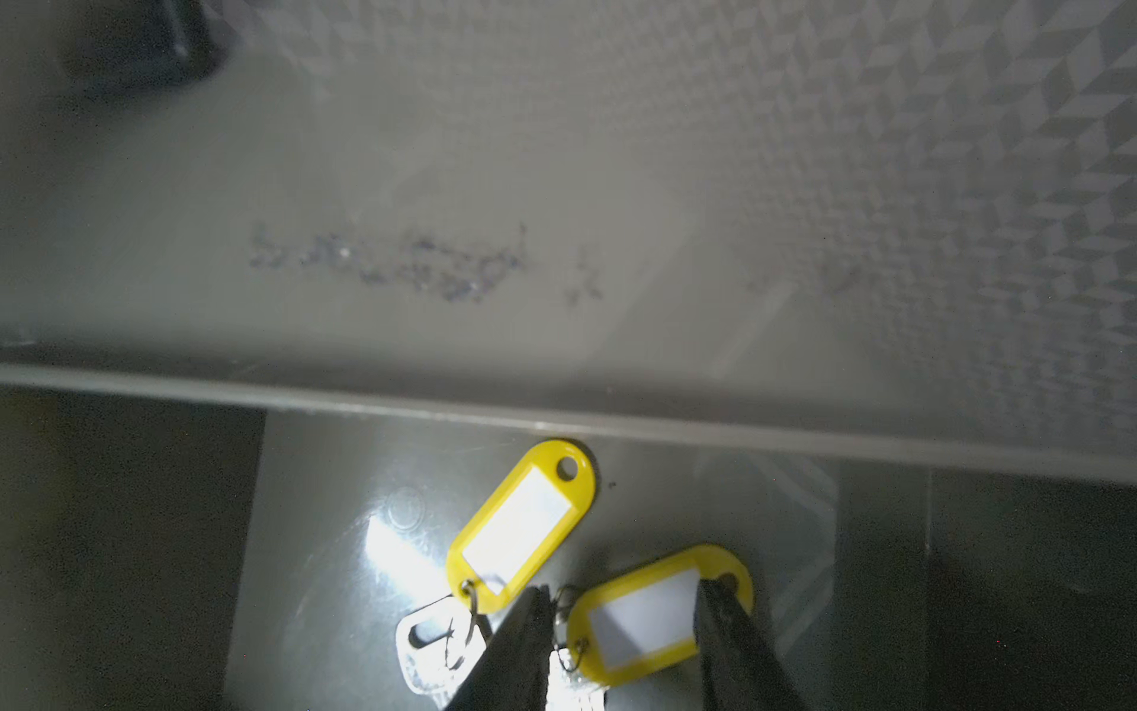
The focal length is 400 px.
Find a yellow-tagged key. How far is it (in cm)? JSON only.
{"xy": [519, 527], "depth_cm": 10.8}
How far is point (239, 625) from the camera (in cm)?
11.8
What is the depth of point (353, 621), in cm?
11.7
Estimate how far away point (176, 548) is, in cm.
10.2
